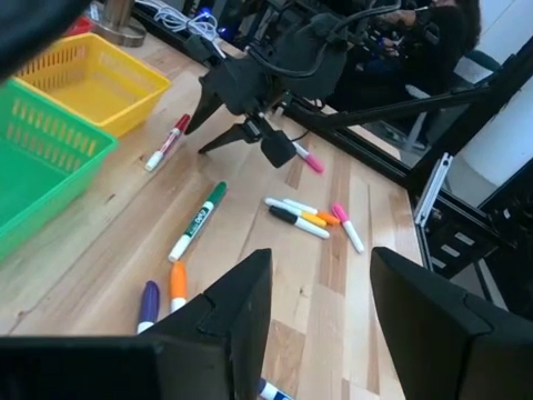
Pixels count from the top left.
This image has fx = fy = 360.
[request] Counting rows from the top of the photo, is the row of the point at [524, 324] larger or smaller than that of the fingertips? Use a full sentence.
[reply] The row number is larger for the point at [524, 324].
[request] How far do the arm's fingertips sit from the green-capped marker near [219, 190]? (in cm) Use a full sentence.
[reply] The distance from the fingertips to the green-capped marker near [219, 190] is 32.9 cm.
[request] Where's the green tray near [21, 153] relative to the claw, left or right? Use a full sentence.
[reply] From the hand's current position, the green tray near [21, 153] is to the left.
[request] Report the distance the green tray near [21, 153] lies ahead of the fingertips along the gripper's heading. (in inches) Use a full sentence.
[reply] The approach-axis offset between the TCP and the green tray near [21, 153] is 8.8 in.
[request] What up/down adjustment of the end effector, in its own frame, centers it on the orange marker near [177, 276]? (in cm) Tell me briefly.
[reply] The gripper should go 11.1 cm down.
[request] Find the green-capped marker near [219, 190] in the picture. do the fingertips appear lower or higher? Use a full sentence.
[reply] The fingertips are lower in the picture.
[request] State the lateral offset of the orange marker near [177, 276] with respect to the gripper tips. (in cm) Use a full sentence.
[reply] The arm's lateral step to align the jaws with the orange marker near [177, 276] is 11.1 cm left.
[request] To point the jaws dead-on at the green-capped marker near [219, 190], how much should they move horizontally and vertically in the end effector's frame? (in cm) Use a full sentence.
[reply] It's 9.7 cm left and 7.5 cm down in the gripper's frame.
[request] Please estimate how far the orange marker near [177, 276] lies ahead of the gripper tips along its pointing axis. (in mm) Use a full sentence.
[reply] Depth-wise, along the approach, the orange marker near [177, 276] lies in front of the fingers by 175 mm.
